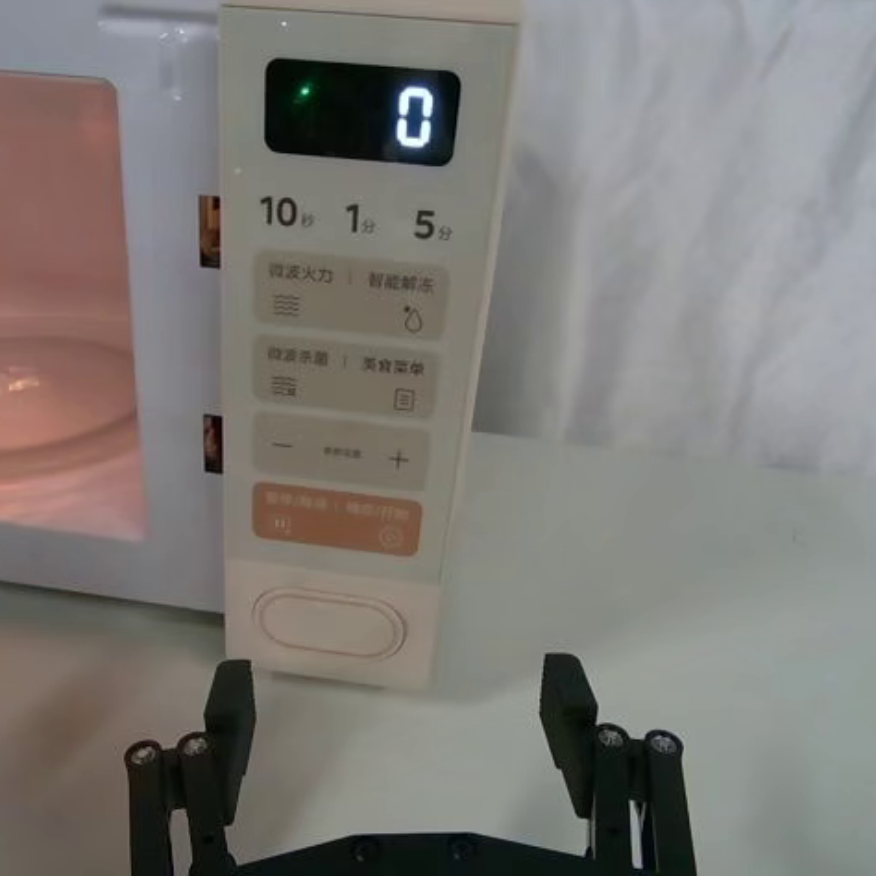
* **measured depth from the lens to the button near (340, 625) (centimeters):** 27.3
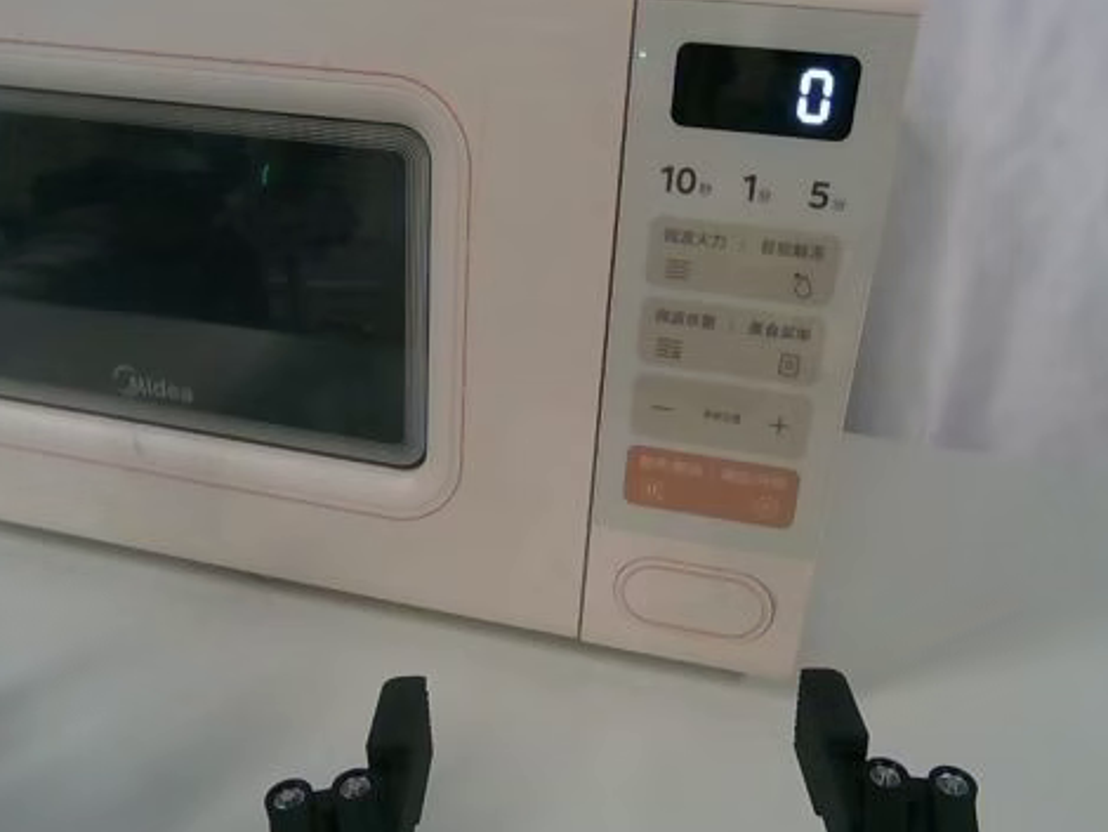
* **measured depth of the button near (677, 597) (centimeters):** 33.7
